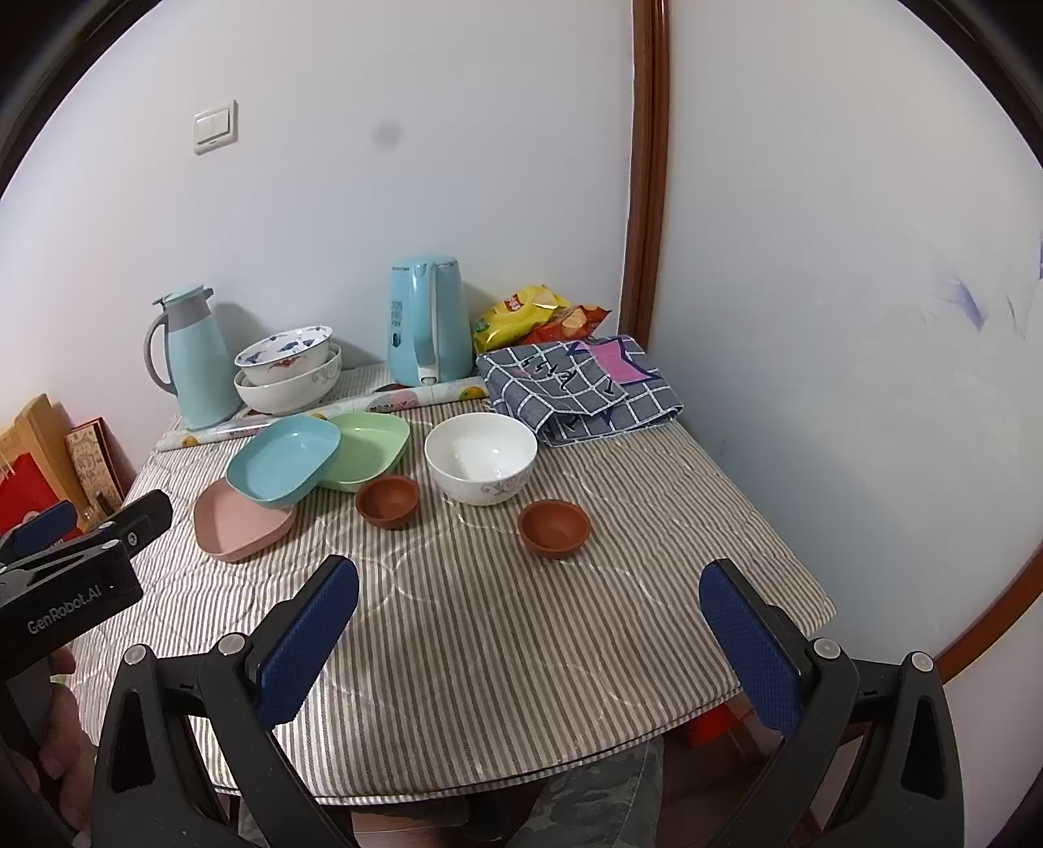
Question: the move from the blue kettle at (429,334) to the pink plate at (233,528) in camera left/right, up/down, forward/back? (Unit: cm)
Answer: Left: 21.4 centimeters; down: 25.2 centimeters; back: 15.2 centimeters.

Question: Horizontally in the photo, is the path from the white bowl at (480,457) to the blue plate at (287,457) to the right or to the left?
Answer: Left.

Question: Robot gripper fingers open to 27 centimeters: is the white bowl at (480,457) too wide to fit between them? Write 1 for yes and 0 for no.
Answer: 0

Question: The location of the white bowl at (480,457): how do I move the green plate at (375,439) there, using the camera's left/right, up/down and forward/back? (Unit: cm)
Answer: Right: 15.3 centimeters; down: 2.2 centimeters; back: 5.0 centimeters.

